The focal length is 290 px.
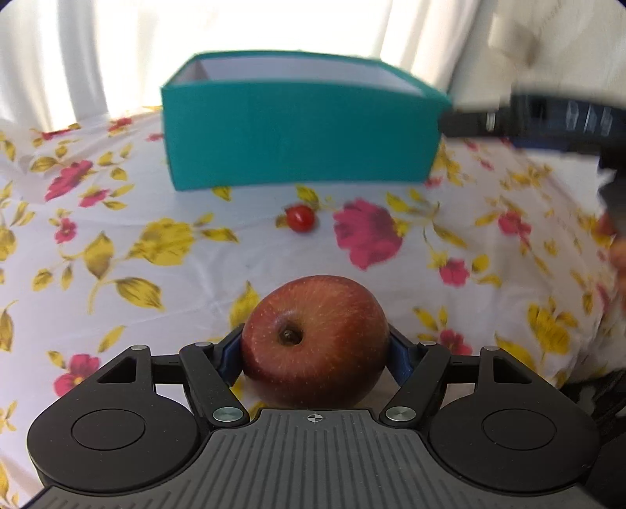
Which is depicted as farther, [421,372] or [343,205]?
[343,205]

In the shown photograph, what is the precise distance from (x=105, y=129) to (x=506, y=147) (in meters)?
0.76

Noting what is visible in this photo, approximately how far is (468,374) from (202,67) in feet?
1.48

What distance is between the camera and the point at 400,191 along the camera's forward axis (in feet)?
1.00

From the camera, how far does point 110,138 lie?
0.33 meters

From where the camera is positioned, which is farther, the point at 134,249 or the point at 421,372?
the point at 134,249

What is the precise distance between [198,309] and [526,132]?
212 mm

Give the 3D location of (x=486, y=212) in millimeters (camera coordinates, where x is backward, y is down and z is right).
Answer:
(-306, -56, 209)

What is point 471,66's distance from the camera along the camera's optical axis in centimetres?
52.4

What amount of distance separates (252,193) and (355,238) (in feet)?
0.35

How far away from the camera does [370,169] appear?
0.966 feet

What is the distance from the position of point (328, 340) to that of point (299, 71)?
409 millimetres

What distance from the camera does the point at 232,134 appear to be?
0.23 meters

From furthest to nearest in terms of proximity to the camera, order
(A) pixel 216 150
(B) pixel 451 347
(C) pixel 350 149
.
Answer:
1. (C) pixel 350 149
2. (A) pixel 216 150
3. (B) pixel 451 347

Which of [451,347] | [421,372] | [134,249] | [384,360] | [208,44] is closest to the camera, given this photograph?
[421,372]

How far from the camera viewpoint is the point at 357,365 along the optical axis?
0.10 metres

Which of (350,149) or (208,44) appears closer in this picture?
(350,149)

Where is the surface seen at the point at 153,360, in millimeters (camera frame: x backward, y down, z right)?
(-86, 35, -55)

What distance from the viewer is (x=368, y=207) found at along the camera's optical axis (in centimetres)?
27.7

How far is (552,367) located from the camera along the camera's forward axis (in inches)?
6.80

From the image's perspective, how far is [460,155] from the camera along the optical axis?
412 mm

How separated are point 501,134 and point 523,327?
0.17m

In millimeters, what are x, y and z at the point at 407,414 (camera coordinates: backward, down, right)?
(-60, 37, 22)
